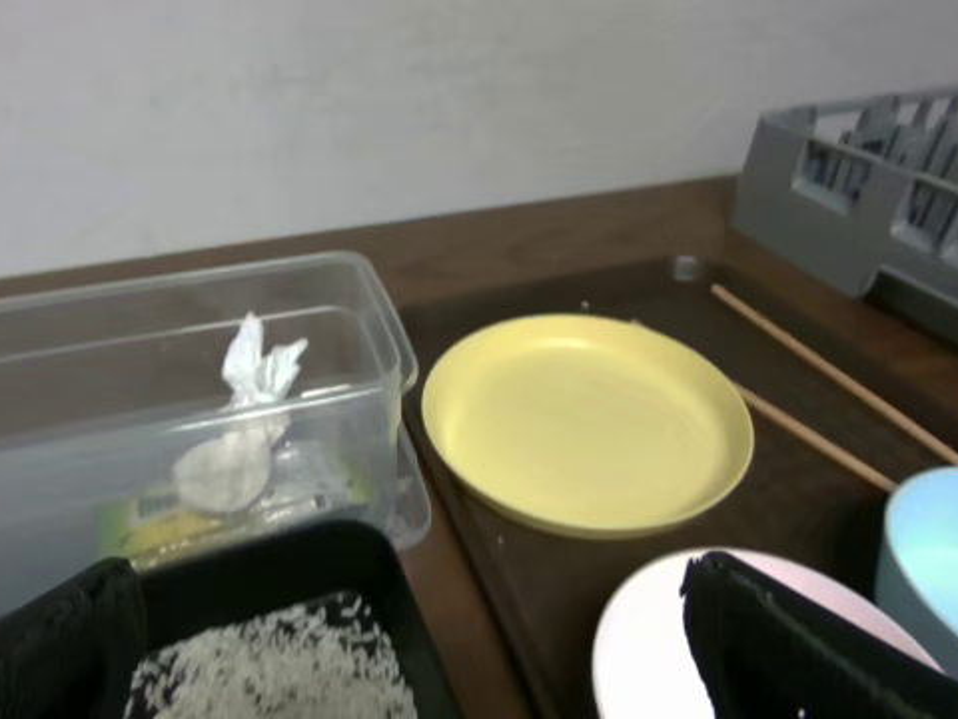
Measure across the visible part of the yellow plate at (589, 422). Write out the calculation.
Actual size ≈ 18.0 cm
Opposite edges: (428, 427), (751, 427)
Size in the image = 751 - 428 = 323 px
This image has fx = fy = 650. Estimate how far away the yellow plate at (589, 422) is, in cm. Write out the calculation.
Distance = focal length * actual size / size in the image = 650 * 18.0 / 323 = 36.2 cm
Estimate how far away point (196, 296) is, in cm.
35.3
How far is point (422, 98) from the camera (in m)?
0.577
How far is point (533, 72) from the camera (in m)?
0.590
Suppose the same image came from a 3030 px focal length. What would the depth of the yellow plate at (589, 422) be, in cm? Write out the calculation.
Distance = focal length * actual size / size in the image = 3030 * 18.0 / 323 = 168.9 cm
